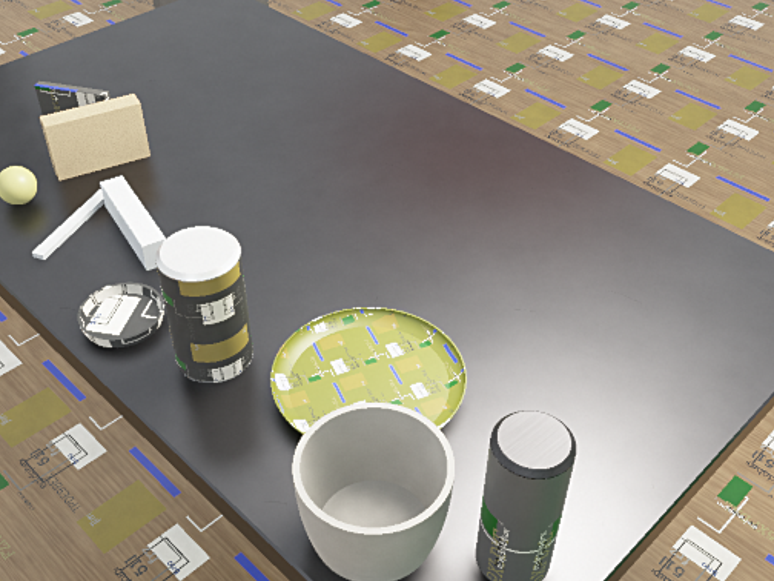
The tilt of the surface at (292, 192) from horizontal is 0 deg.
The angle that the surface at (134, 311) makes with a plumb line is 90 deg.
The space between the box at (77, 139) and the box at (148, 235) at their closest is 68 millimeters.
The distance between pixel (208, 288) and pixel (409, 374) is 189 millimeters.
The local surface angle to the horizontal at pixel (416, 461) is 82 deg.
